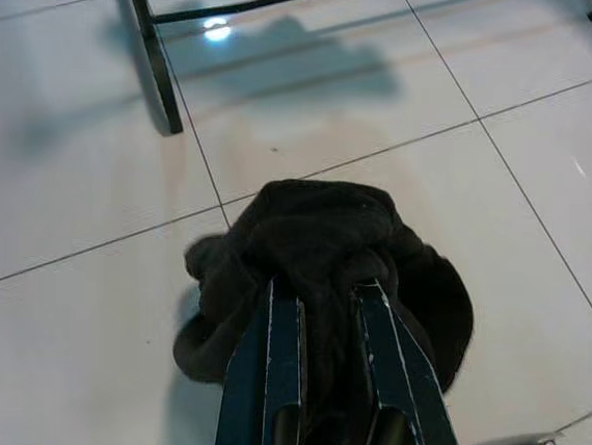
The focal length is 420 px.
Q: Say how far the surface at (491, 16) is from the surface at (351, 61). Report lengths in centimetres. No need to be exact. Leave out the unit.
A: 38
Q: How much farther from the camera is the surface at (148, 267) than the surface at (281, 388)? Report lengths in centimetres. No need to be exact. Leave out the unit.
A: 69
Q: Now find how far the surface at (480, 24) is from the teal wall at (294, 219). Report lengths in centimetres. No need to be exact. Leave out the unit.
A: Not found.
